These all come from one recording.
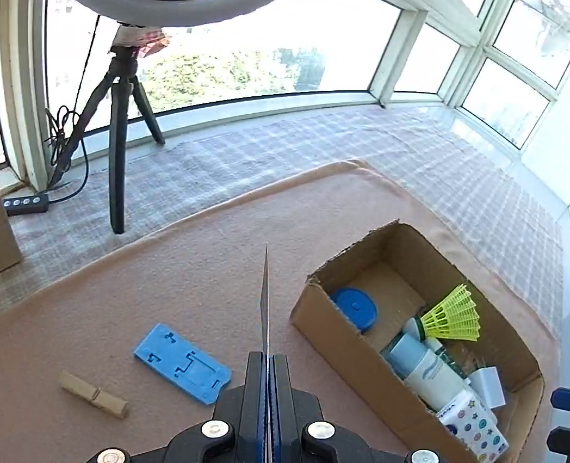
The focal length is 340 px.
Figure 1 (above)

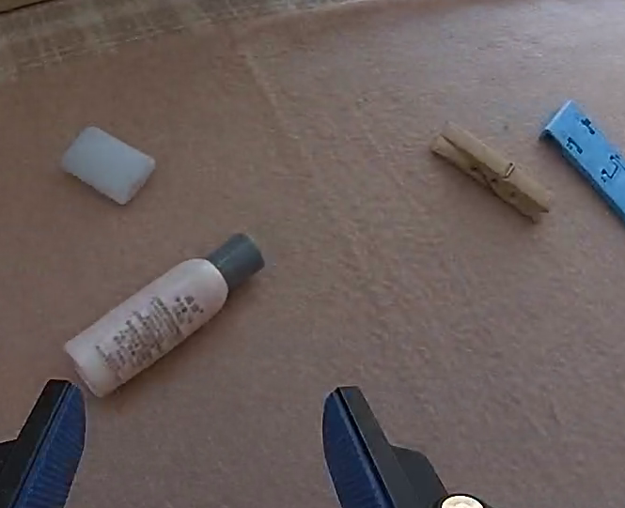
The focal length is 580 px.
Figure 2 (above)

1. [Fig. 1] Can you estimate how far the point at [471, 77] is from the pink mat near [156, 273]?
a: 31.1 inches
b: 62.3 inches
b: 62.3 inches
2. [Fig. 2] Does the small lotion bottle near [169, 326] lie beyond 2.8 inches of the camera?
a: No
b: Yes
b: Yes
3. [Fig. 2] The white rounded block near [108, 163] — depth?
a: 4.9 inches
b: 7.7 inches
b: 7.7 inches
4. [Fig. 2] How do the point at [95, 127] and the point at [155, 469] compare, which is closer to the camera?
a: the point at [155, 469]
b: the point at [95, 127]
a: the point at [155, 469]
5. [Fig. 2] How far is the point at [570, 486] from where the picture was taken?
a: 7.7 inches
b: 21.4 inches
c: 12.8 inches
a: 7.7 inches
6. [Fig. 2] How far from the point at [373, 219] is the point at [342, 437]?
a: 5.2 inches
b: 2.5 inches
a: 5.2 inches
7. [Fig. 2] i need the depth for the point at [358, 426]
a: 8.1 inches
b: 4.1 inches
b: 4.1 inches
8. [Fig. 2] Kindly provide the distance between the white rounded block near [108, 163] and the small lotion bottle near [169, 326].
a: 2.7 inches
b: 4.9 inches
a: 2.7 inches
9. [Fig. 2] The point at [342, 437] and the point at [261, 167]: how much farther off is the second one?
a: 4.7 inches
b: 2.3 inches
a: 4.7 inches
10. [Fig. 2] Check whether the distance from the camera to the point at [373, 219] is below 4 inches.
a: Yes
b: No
b: No
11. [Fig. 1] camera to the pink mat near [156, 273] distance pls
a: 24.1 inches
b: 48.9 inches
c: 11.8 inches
c: 11.8 inches
